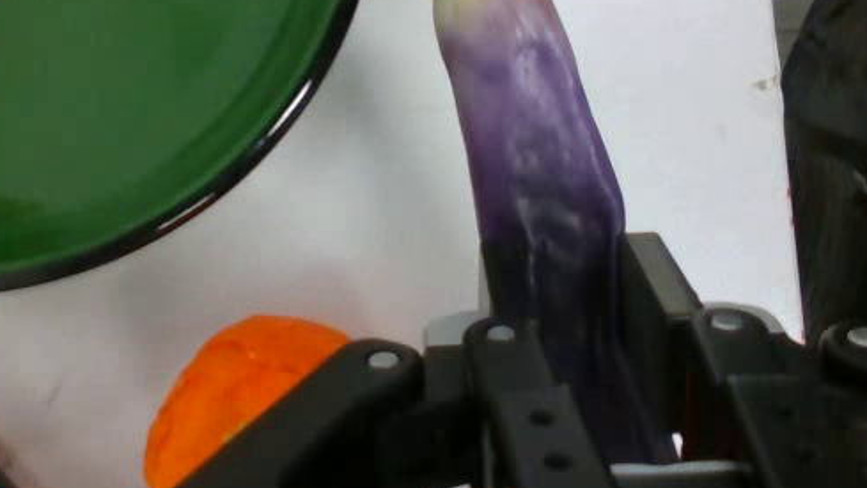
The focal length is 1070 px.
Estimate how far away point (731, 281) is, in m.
0.299
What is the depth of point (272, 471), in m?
0.119
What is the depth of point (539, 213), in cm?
19.1
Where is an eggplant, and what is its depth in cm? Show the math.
Position in the image: (546, 187)
Endpoints: (472, 187), (609, 158)
Size in the image = √((609 − 472)² + (187 − 158)²) = 140 px
Actual size ≈ 2.5 cm
Depth = focal length × actual size / size in the image = 1070 × 2.5 / 140 = 19.1 cm
